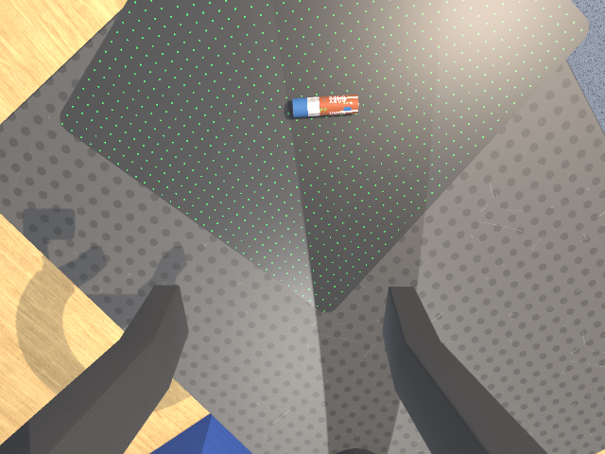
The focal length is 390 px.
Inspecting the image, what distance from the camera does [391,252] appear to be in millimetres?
454

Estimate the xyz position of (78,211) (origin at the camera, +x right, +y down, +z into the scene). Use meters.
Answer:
(-0.247, -0.017, 0.433)

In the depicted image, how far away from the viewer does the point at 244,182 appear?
0.43m

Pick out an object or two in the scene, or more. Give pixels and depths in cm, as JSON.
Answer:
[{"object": "battery", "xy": [325, 105], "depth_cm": 38.6}]

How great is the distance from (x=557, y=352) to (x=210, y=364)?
441mm

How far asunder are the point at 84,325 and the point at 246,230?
117.8 cm

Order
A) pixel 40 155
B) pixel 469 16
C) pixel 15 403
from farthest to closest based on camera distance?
1. pixel 15 403
2. pixel 40 155
3. pixel 469 16

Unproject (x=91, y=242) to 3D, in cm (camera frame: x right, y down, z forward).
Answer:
(-23.9, 1.8, 44.5)

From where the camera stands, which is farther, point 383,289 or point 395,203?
point 383,289

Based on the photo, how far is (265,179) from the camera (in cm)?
42.6

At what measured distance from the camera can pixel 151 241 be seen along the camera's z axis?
0.45m

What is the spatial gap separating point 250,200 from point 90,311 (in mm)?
1156

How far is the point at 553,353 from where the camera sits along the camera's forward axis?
50.0 cm

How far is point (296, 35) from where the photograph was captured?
38.3 centimetres

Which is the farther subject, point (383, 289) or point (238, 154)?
point (383, 289)

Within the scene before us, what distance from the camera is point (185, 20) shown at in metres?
0.38

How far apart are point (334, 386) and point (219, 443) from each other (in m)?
1.09

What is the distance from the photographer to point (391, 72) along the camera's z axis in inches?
15.54
